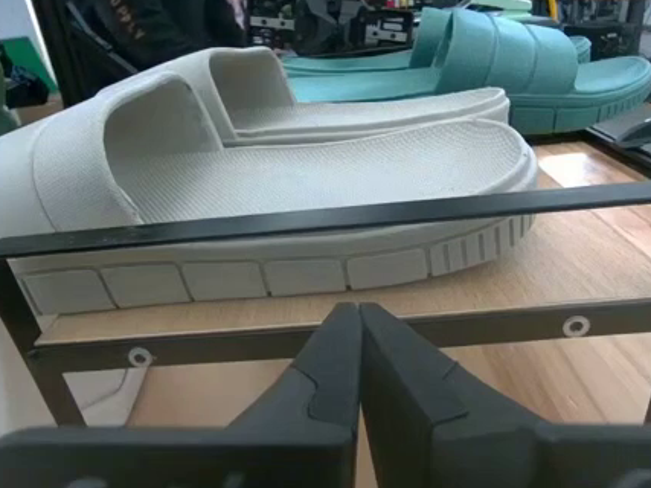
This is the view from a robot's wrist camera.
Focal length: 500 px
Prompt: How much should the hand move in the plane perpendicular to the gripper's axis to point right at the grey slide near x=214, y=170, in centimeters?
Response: left 5.1 cm, up 0.9 cm

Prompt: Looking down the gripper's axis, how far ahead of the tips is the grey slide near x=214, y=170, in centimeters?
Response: around 10.2 cm

